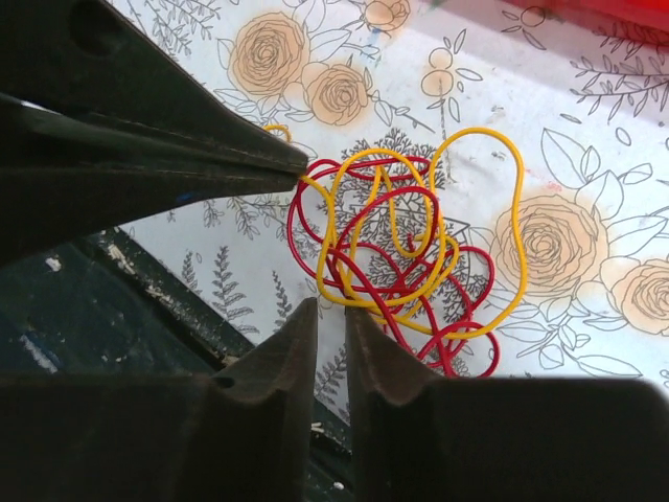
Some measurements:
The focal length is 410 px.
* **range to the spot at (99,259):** 9.0 inches
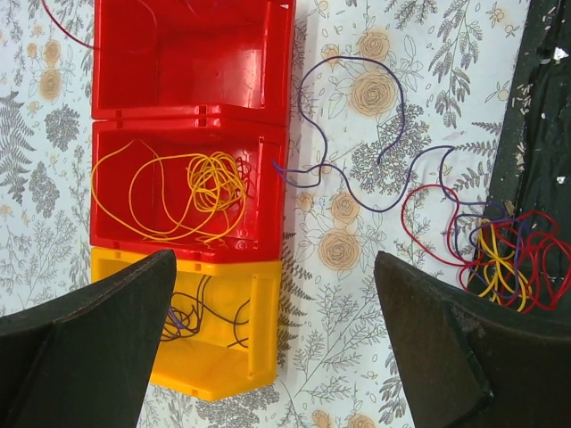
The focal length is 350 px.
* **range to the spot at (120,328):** 3.9 inches
